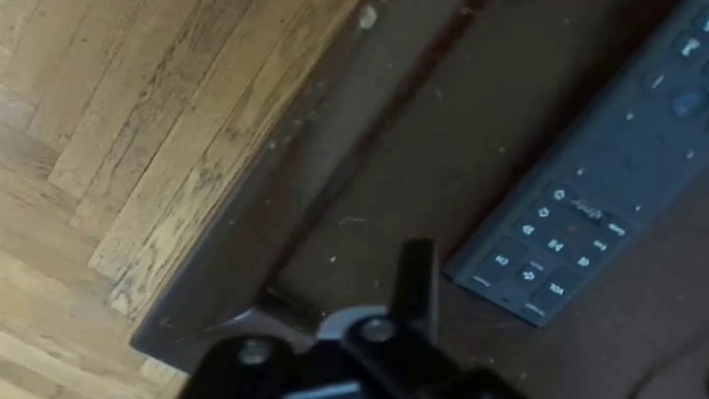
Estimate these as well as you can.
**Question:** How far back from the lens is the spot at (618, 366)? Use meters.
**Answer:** 0.305 m from the camera.

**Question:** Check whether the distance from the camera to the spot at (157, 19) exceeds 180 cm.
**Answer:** Nope

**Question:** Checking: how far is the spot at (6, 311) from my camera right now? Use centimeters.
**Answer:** Depth: 127.9 cm.

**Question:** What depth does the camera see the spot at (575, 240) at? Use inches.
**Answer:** Its depth is about 9.9 in.

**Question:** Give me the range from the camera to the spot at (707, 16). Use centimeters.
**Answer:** It's roughly 20.2 cm from the lens.

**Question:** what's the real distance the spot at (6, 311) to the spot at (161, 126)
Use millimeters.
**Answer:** About 464 mm, straight-line.

